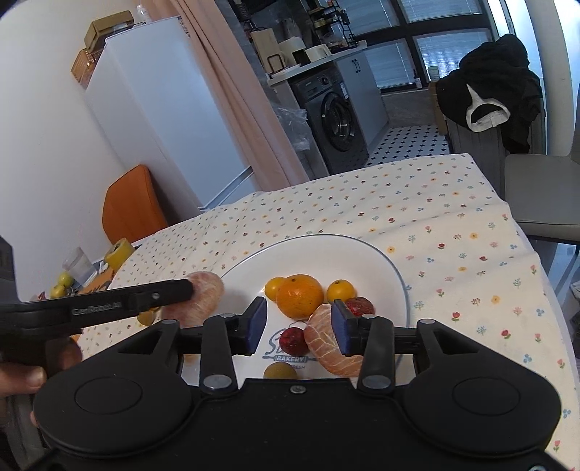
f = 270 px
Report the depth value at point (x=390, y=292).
About 19.1 cm from the camera.

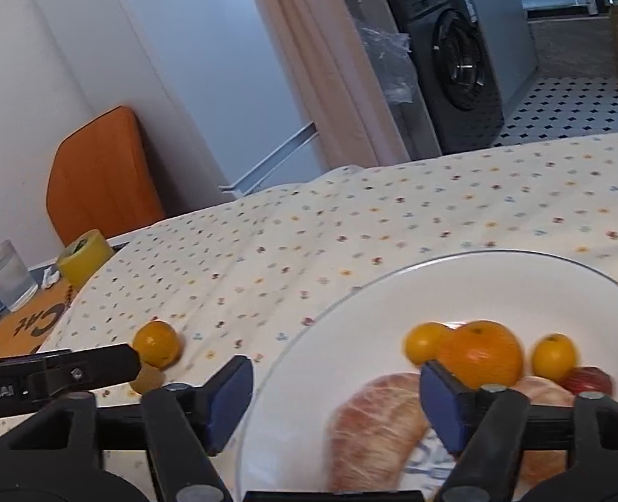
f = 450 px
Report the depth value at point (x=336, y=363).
About 24.6 cm from the camera.

